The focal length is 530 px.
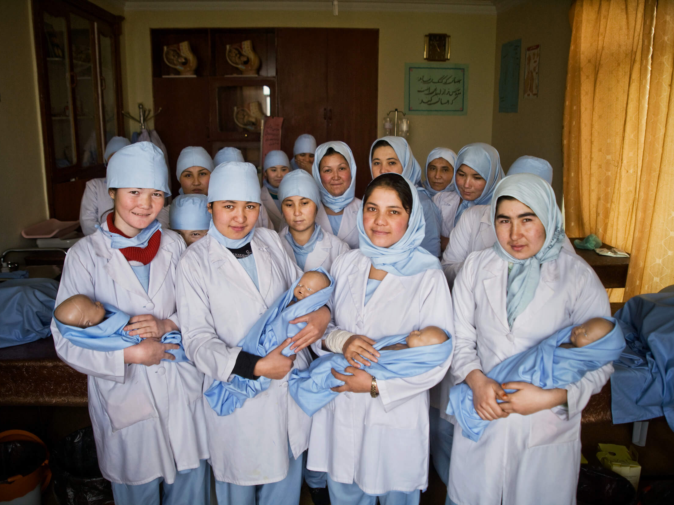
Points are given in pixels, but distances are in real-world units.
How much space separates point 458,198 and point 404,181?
149 cm

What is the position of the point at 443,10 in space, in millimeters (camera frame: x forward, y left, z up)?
(6365, -1272, 2892)

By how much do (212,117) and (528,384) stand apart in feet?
18.2

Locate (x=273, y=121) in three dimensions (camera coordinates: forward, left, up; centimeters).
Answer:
(604, 71, 148)

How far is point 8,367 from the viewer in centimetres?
230

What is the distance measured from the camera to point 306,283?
6.37 feet

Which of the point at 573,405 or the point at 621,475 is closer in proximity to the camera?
the point at 573,405

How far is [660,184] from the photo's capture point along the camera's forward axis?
3276 millimetres

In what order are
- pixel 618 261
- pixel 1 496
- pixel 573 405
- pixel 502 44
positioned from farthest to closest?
1. pixel 502 44
2. pixel 618 261
3. pixel 1 496
4. pixel 573 405

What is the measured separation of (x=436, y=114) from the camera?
661 cm

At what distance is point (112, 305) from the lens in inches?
80.2

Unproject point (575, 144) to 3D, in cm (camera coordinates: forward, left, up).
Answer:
(430, -192, 87)

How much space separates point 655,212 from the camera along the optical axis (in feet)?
10.9

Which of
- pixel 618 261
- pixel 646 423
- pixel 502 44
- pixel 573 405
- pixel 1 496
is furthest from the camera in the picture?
pixel 502 44

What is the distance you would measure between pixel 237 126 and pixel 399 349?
532 centimetres

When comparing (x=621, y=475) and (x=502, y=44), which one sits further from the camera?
(x=502, y=44)

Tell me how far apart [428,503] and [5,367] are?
2.01 meters

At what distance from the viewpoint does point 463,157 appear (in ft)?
10.2

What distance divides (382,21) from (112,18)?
3077 mm

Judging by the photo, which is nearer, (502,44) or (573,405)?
(573,405)

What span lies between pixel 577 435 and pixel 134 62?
625 centimetres

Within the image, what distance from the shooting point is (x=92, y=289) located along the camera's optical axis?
6.62 ft

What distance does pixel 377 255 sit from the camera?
77.7 inches
